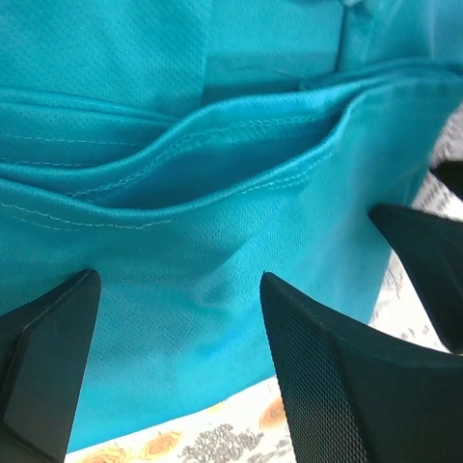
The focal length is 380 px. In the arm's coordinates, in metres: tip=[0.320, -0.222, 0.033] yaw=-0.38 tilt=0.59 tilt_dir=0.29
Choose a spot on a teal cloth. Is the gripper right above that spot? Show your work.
Teal cloth: pixel (183, 149)
Going straight down, the gripper lands at: (168, 271)
Gap right in the image ≈ 0.007 m
Gap up in the image ≈ 0.050 m
Image right, in the arm's axes = (cos(yaw), sin(yaw)) = (cos(-0.38), sin(-0.38)) = (0.929, -0.371)
Image up, in the arm's axes = (-sin(yaw), cos(yaw)) = (0.371, 0.929)
Move = gap right * image right + gap up * image up = 0.007 * (0.929, -0.371) + 0.050 * (0.371, 0.929) = (0.025, 0.044) m
Goal = tip + move = (0.320, -0.222) + (0.025, 0.044) = (0.345, -0.178) m
Length of the move = sqrt(0.025^2 + 0.044^2) = 0.051 m
Lined up (within 0.02 m)? 0.051 >= 0.02, so no
